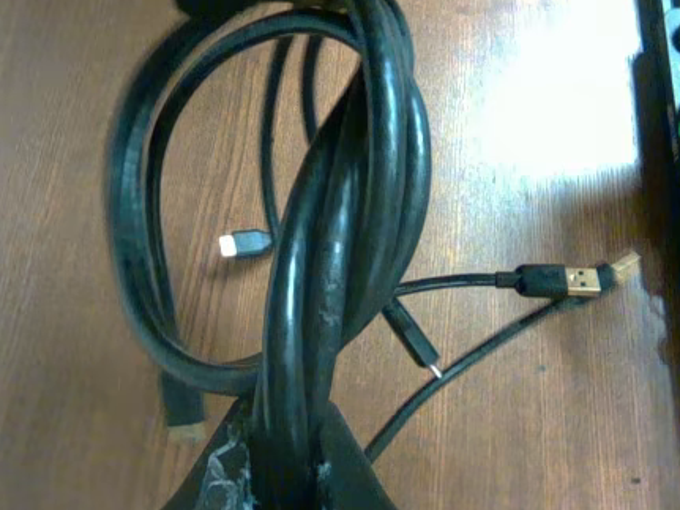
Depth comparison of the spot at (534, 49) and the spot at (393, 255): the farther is the spot at (534, 49).
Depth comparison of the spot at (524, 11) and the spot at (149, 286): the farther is the spot at (524, 11).
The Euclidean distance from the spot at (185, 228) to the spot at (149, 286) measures 30.0 cm.
